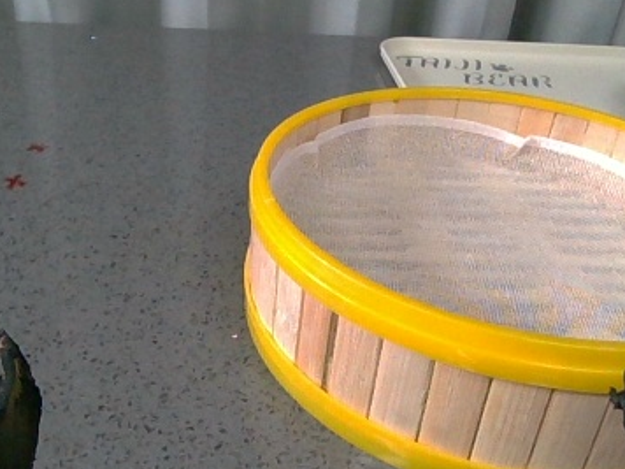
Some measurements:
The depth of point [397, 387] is 23 cm.
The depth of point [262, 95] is 56 cm.
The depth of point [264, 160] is 30 cm.
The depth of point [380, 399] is 23 cm.
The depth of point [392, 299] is 22 cm.
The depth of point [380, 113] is 38 cm.
